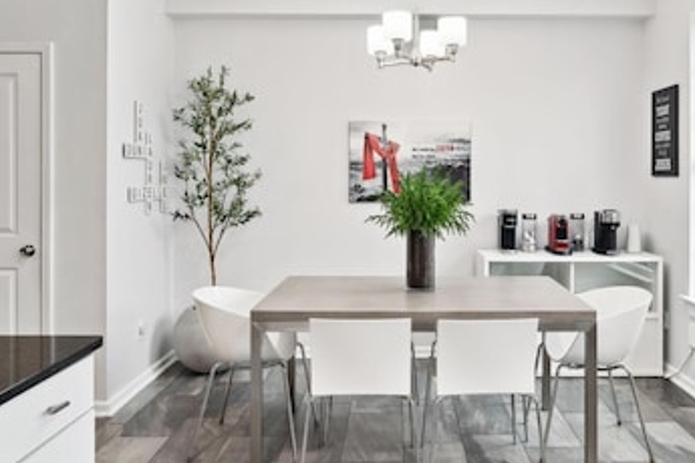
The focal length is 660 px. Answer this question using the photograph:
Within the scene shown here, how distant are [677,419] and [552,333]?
102 cm

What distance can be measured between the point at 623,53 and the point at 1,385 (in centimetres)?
445

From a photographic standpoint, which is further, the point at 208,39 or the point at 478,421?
the point at 208,39

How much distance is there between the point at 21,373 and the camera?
1557 millimetres

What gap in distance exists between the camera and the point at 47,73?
12.3ft

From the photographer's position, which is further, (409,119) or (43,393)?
(409,119)

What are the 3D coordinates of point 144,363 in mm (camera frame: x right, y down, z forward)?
(-1251, 808, 4381)

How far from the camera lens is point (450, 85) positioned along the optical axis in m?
4.73

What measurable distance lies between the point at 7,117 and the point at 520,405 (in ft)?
10.7

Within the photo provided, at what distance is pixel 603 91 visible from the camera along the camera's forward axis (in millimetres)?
4639

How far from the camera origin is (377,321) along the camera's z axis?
9.02 feet

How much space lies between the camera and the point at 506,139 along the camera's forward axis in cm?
473

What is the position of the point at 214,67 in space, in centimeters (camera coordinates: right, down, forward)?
(-95, -119, 482)

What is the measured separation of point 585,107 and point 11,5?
3714 millimetres

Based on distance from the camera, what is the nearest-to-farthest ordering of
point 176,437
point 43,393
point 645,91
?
point 43,393 → point 176,437 → point 645,91

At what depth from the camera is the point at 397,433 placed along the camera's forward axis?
348cm

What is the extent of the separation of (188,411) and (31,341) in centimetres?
213

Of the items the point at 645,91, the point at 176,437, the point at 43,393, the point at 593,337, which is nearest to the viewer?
the point at 43,393

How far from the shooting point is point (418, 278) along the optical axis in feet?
10.7

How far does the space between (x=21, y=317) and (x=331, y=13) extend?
2668 millimetres

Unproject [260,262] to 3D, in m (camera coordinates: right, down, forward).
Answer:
(-0.61, 0.21, 4.95)

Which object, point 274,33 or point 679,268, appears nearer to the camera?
point 679,268

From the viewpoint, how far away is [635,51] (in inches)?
180
